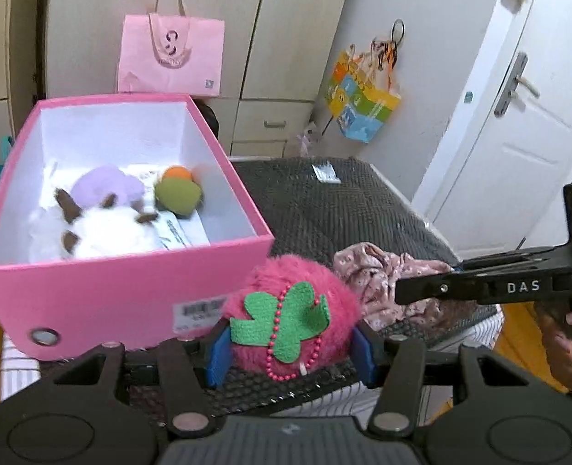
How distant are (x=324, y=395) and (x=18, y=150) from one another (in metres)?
0.360

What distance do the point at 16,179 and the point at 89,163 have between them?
16.4cm

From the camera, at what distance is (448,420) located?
5.5cm

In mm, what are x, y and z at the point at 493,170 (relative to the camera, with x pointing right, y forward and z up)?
(710, 1007, 217)

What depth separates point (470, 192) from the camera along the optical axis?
1.045 metres

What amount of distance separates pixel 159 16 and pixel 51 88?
0.410m

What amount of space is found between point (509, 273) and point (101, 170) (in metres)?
0.411

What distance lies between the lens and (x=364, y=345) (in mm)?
115

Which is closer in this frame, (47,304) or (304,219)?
(47,304)

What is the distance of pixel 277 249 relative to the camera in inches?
15.59

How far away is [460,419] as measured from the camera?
0.055 meters

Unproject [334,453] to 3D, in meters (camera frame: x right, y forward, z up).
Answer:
(0.008, 0.050, -0.038)

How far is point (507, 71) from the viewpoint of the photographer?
75.0 cm

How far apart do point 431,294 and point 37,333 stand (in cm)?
27.8

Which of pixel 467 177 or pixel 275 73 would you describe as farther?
pixel 275 73

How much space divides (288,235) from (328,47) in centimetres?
110.8

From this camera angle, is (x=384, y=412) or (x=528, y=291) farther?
(x=528, y=291)

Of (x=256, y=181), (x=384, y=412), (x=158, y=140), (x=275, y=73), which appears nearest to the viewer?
(x=384, y=412)

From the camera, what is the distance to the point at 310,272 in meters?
0.147

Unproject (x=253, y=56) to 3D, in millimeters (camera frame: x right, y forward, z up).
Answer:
(-118, 1118, 634)

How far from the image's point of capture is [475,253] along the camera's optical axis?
1323 mm

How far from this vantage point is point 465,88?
0.763 m

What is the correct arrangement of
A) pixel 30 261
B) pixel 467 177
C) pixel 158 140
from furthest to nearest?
1. pixel 467 177
2. pixel 158 140
3. pixel 30 261
